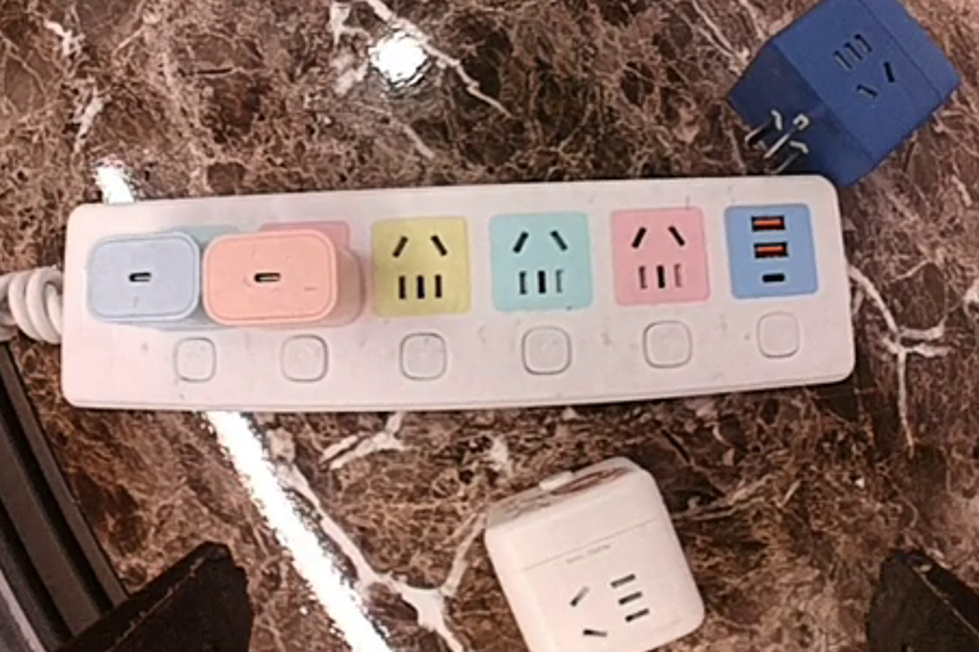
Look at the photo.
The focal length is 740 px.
- Taking image rows numbered from the bottom, is the row of the power strip minus the row of the white adapter cube at (583, 546) positive or negative?
= positive
- In a NumPy image array indexed as img[row, col] with row 0 at the top, is the row index of the power strip smaller than that of the white adapter cube at (583, 546)?
= yes
